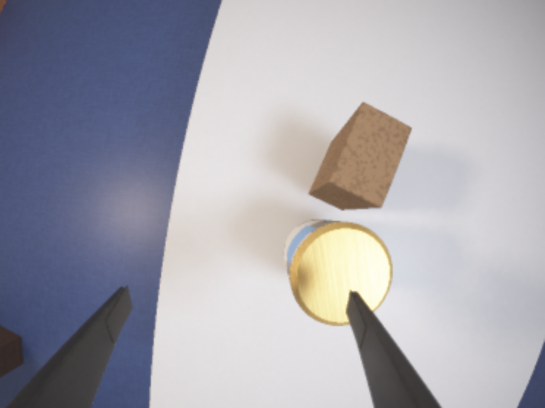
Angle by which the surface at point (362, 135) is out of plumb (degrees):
90
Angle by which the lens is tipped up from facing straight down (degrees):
2
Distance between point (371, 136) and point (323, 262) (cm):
8.4
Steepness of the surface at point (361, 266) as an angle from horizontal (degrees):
0
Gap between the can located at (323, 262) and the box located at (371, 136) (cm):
1.5
